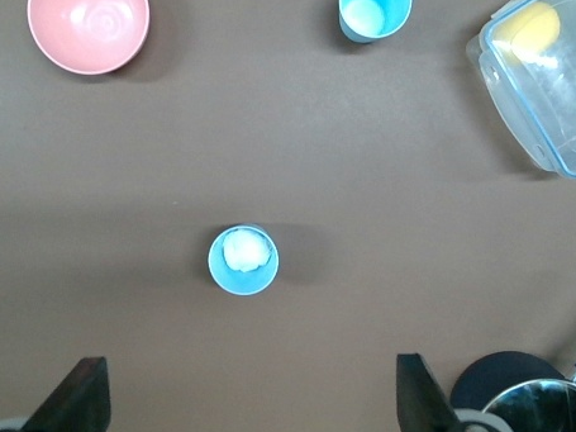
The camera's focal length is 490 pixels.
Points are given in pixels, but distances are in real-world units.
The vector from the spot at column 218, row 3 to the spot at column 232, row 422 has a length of 53.0 cm.
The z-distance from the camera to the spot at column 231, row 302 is 62.9 cm.
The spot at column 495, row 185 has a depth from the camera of 60.9 cm.
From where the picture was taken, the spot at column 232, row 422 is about 65.5 cm away.
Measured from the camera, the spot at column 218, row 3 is 56.9 cm away.
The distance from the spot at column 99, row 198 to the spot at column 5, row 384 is 27.6 cm.
